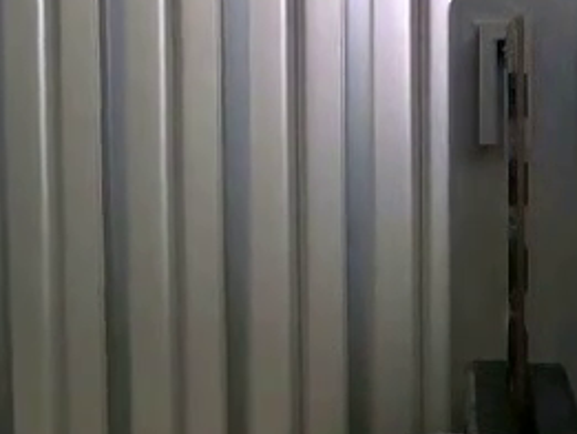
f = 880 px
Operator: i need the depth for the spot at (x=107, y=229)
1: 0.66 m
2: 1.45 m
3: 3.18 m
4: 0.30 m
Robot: 4
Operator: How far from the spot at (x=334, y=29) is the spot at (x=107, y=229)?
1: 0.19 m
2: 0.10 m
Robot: 2
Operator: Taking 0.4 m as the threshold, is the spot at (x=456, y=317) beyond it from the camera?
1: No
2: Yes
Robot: 1
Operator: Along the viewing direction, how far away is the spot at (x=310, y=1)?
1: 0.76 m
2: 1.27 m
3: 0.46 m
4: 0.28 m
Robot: 4
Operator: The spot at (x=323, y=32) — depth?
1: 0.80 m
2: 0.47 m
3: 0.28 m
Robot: 3
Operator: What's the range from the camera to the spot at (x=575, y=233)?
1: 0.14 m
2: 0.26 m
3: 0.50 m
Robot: 2
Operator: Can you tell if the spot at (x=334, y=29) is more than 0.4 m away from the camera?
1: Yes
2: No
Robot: 2
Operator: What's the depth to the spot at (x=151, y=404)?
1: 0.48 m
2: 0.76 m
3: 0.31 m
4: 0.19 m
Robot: 3
